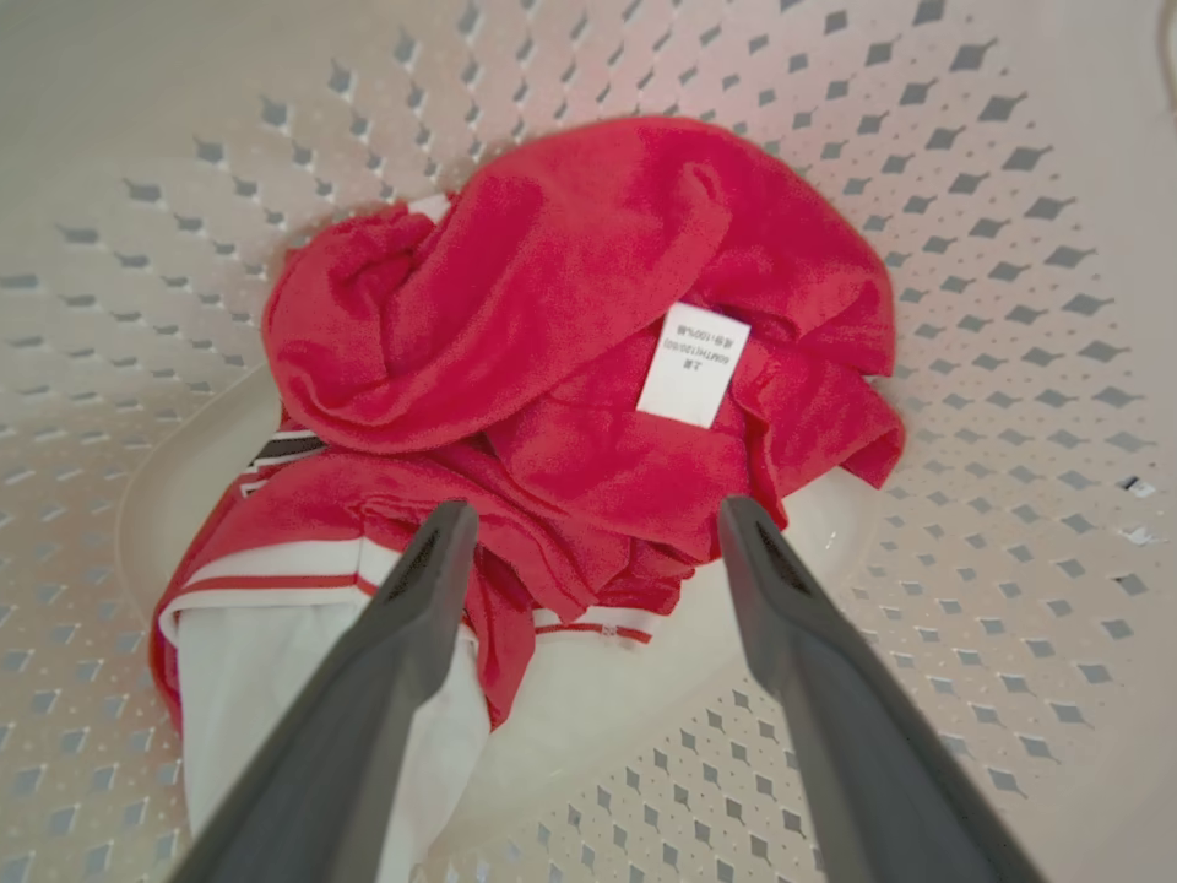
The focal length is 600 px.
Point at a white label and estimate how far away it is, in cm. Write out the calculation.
Pixel: (692, 363)
Edges: (677, 419), (711, 312)
Size in the image = √((711 − 677)² + (419 − 312)²) = 112 px
Physical size ≈ 3.2 cm
Distance from the camera = focal length × physical size ÷ size in the image = 600 × 3.2 ÷ 112 = 17.1 cm
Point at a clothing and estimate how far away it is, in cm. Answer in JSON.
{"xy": [560, 281], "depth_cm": 15.8}
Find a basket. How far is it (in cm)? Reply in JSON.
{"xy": [1028, 247], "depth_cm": 13.9}
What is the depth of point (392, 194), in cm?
15.7
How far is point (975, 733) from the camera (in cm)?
16.5
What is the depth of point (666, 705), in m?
0.23
